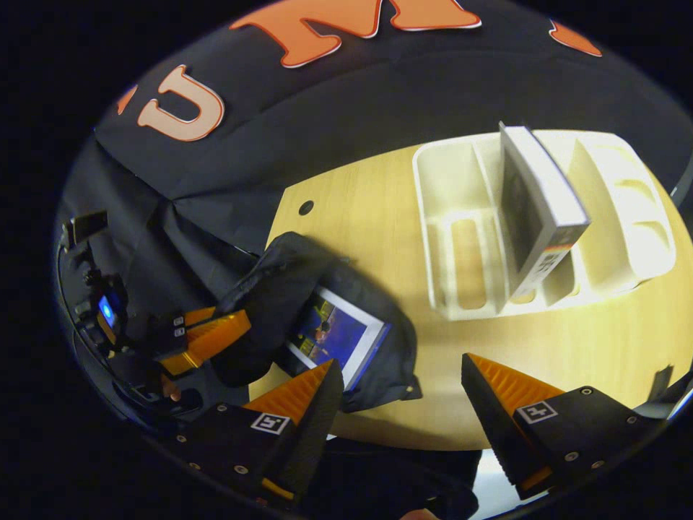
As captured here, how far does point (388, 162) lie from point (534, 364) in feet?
2.019

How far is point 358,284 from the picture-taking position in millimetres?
421

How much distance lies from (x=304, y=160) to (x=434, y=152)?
452mm

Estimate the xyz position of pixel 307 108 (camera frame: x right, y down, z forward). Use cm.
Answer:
(-10.6, -37.9, 41.5)

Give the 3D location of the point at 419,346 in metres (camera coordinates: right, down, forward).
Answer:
(0.116, 0.164, 0.352)

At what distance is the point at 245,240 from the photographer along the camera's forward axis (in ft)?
3.387

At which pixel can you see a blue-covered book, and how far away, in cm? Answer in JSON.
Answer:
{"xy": [333, 336], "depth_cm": 40.1}

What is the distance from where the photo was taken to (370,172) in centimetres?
59.7

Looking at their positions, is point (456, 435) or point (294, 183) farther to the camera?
point (294, 183)

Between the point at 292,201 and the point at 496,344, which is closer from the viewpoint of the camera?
the point at 496,344

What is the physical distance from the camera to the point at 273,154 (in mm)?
584

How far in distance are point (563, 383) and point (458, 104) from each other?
2.093 feet

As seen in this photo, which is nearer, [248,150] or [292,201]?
[248,150]

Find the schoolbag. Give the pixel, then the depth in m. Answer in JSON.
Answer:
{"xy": [367, 289], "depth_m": 0.413}

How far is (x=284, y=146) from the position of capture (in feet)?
1.804

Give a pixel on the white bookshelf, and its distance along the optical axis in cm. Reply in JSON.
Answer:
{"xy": [462, 217], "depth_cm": 38.8}

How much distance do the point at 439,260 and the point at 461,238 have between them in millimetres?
64

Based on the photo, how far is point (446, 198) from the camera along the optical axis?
361mm

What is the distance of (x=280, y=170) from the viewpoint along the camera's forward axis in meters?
0.671

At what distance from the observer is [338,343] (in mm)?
389
